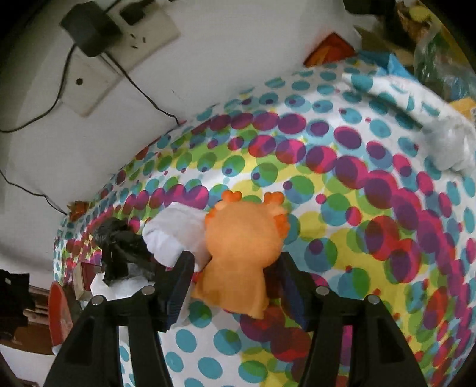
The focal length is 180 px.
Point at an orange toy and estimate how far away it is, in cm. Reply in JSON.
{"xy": [245, 235], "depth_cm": 10.4}
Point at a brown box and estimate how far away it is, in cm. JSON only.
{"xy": [85, 272], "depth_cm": 17.2}
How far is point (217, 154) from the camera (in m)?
0.191
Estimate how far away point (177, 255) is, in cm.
11.6
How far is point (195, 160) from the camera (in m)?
0.202
